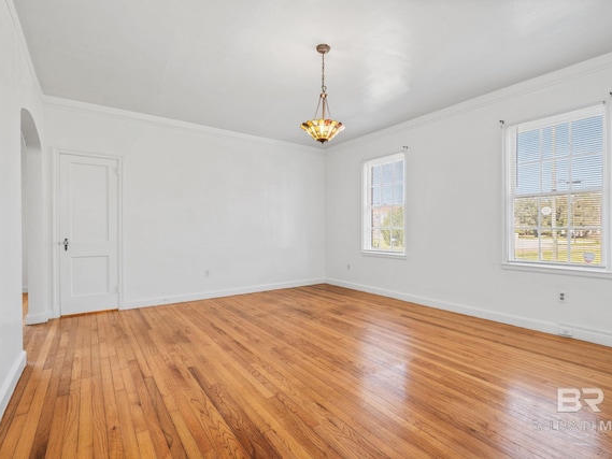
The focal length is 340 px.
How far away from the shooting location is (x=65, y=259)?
463cm

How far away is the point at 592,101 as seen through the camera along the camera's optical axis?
331 centimetres

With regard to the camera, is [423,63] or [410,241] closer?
[423,63]

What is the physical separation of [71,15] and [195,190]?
301 centimetres

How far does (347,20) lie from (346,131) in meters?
3.21

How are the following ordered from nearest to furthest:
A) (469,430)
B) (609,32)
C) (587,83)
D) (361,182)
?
(469,430) < (609,32) < (587,83) < (361,182)

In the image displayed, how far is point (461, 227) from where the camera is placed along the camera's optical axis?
14.9 feet

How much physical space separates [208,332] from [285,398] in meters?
1.81

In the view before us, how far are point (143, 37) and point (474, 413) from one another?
12.9 ft

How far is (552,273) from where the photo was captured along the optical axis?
3.62 meters

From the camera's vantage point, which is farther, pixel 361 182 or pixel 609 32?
pixel 361 182

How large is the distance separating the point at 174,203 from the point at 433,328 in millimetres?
4195

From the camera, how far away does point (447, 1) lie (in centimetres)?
248

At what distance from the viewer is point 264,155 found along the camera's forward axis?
6.36 meters

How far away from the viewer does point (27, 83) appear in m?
3.35

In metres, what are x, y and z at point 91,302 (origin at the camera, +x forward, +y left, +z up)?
(4.81, 2.98, -1.02)

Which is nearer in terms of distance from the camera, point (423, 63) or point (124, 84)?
point (423, 63)

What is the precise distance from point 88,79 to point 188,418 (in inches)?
151

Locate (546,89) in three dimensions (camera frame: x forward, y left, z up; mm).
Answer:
(3653, -2716, 1574)

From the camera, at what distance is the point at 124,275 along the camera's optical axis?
4995 millimetres

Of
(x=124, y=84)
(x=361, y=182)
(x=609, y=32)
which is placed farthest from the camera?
(x=361, y=182)

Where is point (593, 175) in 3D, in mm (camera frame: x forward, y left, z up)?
(3359, -2994, 560)

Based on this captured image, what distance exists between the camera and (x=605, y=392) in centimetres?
229
